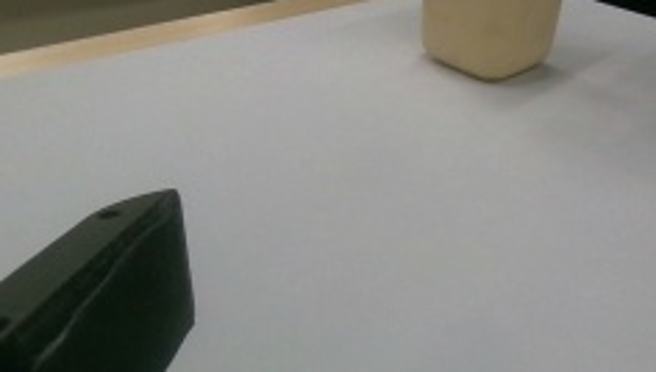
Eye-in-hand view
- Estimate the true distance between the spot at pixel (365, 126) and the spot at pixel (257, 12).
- 284 millimeters
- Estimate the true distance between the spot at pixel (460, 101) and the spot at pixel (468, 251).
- 156 millimeters
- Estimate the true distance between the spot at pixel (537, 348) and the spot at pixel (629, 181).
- 144 millimeters
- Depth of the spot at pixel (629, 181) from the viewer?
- 313 millimeters
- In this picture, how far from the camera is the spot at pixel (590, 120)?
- 374 millimeters
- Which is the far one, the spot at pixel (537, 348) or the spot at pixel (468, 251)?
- the spot at pixel (468, 251)
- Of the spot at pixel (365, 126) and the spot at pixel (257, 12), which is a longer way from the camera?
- the spot at pixel (257, 12)
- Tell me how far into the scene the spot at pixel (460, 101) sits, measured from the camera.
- 394 millimeters
